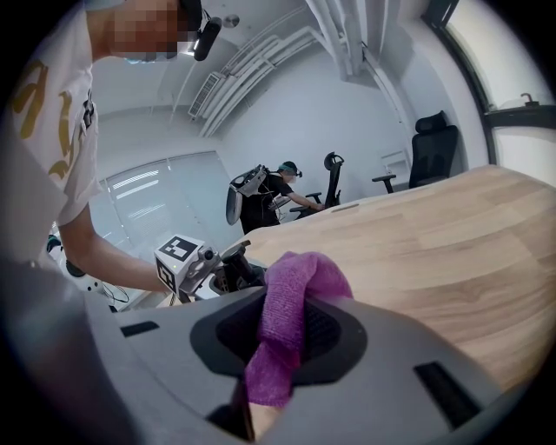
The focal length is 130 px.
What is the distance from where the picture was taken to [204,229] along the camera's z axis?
2168mm

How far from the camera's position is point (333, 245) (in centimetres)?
31.1

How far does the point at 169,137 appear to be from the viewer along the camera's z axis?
1766 millimetres

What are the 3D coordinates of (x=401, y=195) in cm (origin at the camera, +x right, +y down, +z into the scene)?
(41.0, -9.4, 34.4)

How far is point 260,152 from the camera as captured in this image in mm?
2283

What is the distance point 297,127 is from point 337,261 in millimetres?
2222

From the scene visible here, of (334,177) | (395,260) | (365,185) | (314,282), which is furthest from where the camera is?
(365,185)

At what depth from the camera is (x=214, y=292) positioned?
0.17 meters

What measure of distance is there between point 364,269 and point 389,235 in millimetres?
110

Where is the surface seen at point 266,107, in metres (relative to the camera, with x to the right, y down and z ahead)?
(-0.251, -2.025, 1.848)

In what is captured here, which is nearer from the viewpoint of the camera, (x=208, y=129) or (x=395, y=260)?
(x=395, y=260)

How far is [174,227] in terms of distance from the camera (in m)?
1.80

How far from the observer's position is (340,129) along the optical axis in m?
1.54

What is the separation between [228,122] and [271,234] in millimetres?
3006

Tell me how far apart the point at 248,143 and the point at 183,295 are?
9.056 feet

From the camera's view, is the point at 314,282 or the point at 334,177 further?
the point at 334,177

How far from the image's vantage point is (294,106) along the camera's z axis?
1651 millimetres
